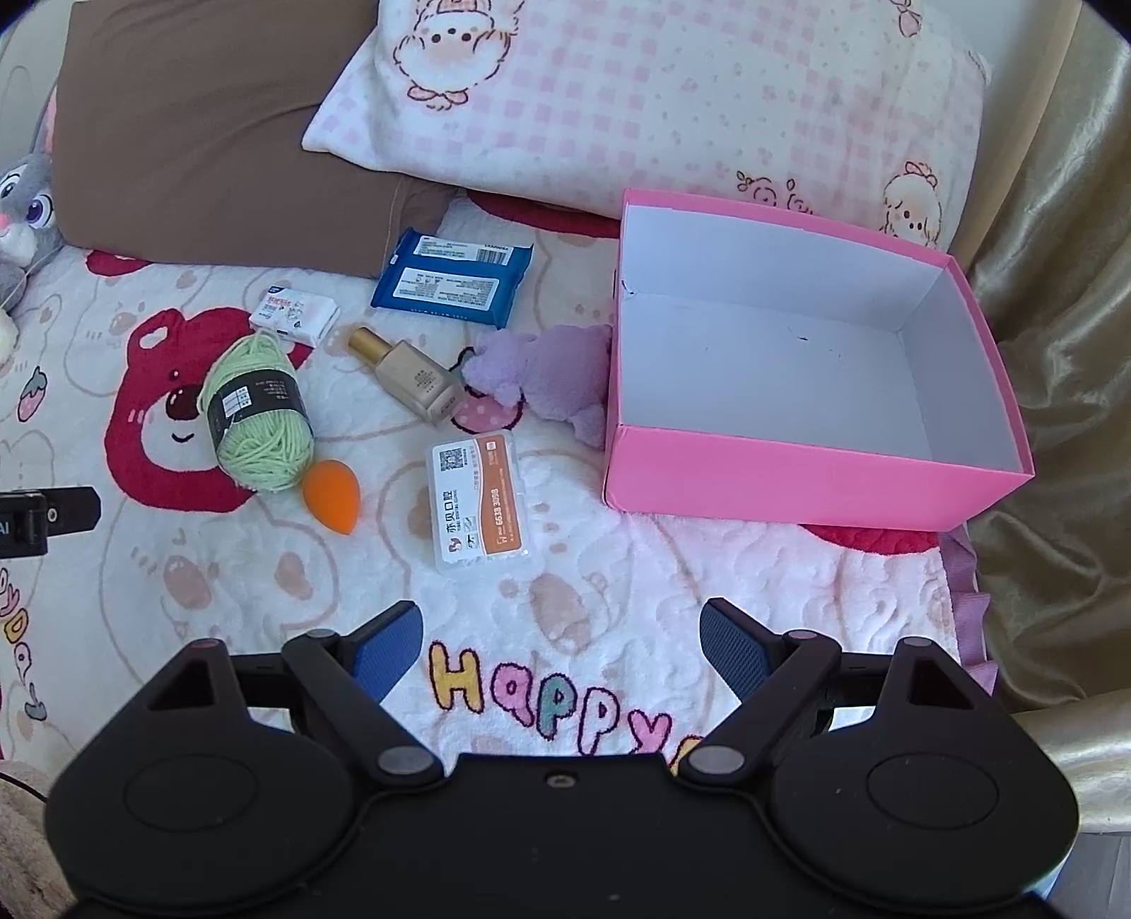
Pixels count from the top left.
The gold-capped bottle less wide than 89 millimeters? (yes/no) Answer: Yes.
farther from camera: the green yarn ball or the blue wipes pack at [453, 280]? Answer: The blue wipes pack.
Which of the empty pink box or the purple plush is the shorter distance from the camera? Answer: The empty pink box.
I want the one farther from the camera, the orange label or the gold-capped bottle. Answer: The gold-capped bottle.
